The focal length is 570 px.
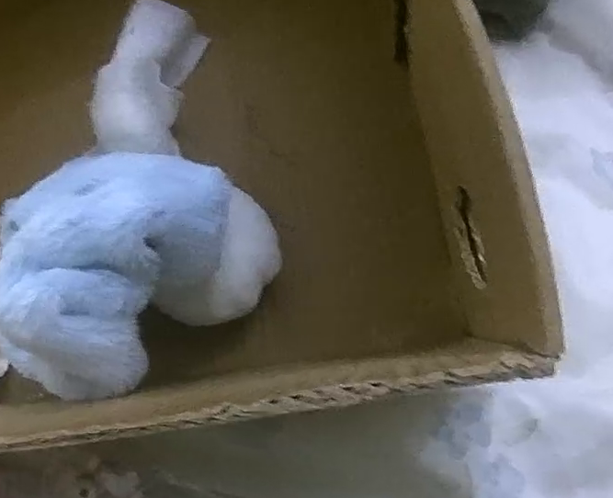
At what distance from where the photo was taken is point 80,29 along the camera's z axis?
8.52 inches

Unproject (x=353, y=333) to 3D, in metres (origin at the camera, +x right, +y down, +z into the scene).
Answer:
(0.014, 0.025, 0.171)

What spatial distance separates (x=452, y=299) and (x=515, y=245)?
0.082 metres

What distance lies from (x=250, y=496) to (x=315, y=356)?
1.83 inches

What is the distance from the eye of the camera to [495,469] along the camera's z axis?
129mm

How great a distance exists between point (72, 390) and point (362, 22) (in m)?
0.156

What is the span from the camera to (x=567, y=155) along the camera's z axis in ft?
0.618

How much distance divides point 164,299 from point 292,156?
0.229 ft

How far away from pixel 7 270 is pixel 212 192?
0.052 m

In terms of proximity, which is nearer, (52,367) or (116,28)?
(52,367)

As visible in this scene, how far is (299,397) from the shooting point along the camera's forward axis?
81 millimetres

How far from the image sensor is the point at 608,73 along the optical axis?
0.198m

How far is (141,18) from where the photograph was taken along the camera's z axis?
18.2cm

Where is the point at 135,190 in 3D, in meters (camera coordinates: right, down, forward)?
(-0.038, -0.014, 0.124)

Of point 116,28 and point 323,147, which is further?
point 116,28

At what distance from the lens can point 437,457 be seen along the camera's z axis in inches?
5.23

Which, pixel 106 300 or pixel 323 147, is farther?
pixel 323 147

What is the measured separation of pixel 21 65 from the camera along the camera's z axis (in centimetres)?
22.0

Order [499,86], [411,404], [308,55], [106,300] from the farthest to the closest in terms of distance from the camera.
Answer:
[308,55]
[411,404]
[106,300]
[499,86]

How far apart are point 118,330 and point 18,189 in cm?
12.3

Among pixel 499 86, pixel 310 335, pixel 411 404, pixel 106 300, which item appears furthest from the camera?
pixel 310 335

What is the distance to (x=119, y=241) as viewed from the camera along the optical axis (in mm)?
117

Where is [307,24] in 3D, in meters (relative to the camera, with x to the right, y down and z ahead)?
(0.004, -0.083, 0.197)
